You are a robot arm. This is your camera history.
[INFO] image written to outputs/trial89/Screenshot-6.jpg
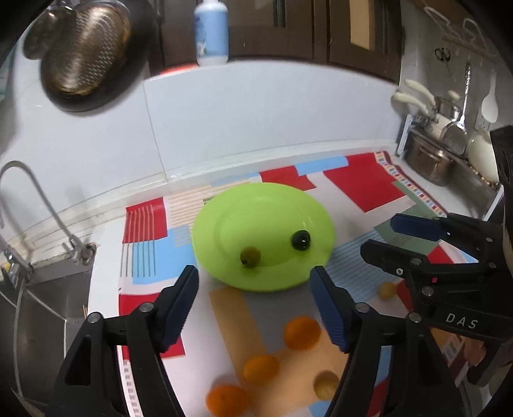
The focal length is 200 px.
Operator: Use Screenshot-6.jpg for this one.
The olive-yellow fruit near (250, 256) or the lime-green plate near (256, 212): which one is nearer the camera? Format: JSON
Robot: {"result": "olive-yellow fruit"}
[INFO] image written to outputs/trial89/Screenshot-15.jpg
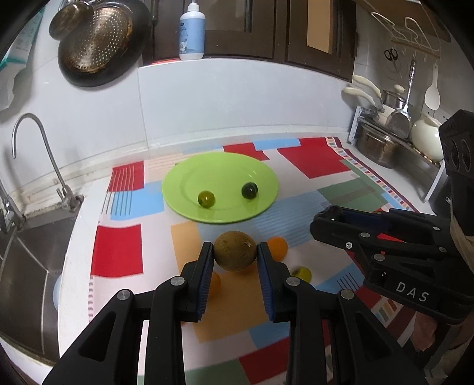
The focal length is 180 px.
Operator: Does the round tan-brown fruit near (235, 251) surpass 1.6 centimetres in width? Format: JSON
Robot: {"result": true}
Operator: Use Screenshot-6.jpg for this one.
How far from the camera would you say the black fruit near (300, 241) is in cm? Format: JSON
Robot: {"result_cm": 26.3}
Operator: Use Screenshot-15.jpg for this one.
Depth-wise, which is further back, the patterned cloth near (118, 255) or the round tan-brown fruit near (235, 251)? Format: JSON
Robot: {"result": "patterned cloth"}
